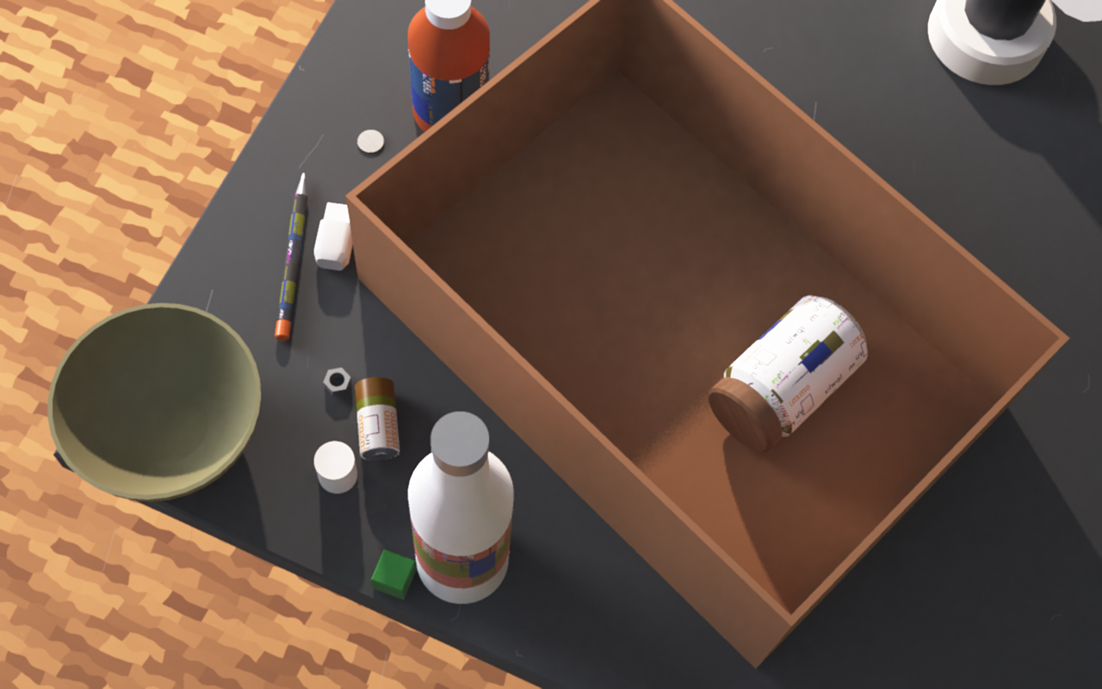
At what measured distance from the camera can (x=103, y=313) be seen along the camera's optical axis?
201.6 centimetres

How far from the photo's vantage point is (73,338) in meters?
2.000

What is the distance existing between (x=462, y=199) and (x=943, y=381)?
1.186 feet

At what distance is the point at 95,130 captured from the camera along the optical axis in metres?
2.124

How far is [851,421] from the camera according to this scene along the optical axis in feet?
3.442

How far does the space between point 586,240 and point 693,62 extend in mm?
145

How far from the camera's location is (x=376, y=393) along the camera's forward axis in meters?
1.016

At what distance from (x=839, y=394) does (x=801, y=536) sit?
0.107m

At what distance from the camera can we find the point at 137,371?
1.031 meters

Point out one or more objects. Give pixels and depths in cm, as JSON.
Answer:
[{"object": "plug", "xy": [334, 238], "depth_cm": 106.6}, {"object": "nut", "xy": [334, 375], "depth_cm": 104.3}]

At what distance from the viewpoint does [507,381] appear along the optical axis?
97.2 cm

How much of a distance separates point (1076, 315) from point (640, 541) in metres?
0.365

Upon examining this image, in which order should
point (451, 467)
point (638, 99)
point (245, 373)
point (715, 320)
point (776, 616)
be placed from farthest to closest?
point (638, 99)
point (715, 320)
point (245, 373)
point (776, 616)
point (451, 467)

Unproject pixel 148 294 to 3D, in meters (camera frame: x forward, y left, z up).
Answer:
(2.030, 0.532, 0.067)

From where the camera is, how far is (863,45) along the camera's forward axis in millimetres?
1175

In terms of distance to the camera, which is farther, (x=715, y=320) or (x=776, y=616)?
(x=715, y=320)

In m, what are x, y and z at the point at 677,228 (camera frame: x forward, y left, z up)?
(1.102, -0.091, 0.083)

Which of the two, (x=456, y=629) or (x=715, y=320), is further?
(x=715, y=320)
